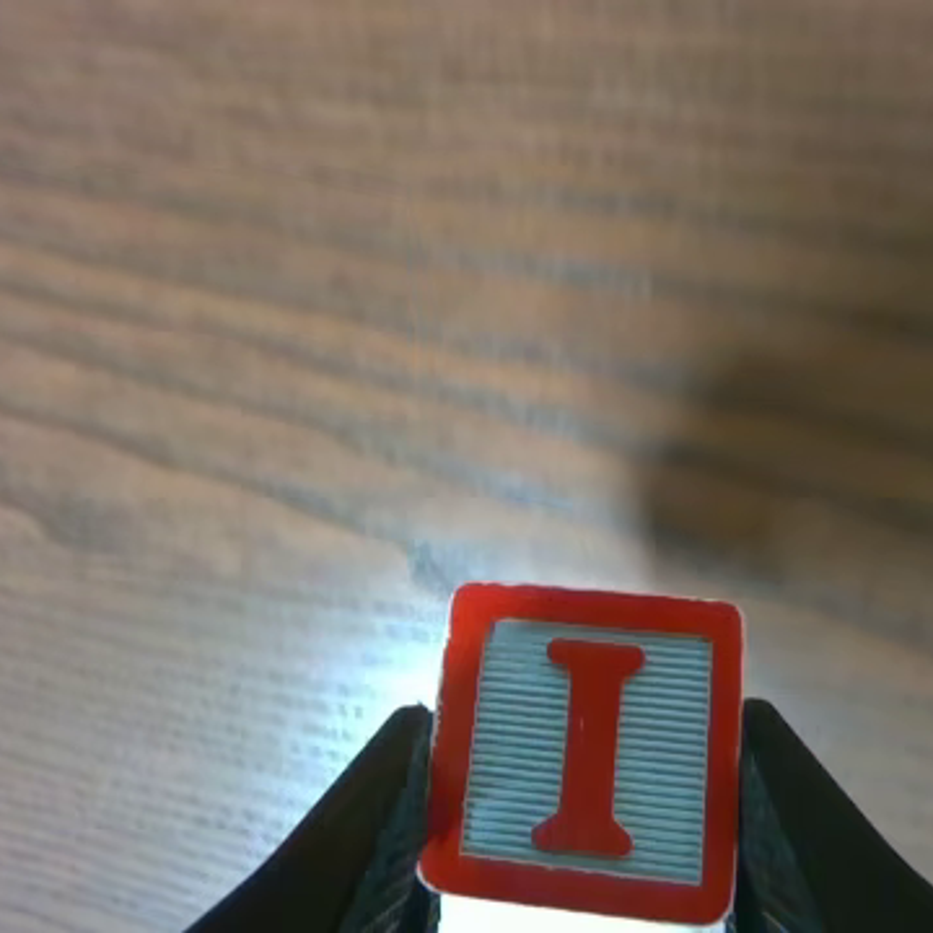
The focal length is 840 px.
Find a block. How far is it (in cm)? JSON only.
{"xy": [587, 716], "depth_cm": 8.1}
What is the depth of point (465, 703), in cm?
8.3
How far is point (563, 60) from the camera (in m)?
0.144
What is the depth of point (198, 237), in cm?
16.1
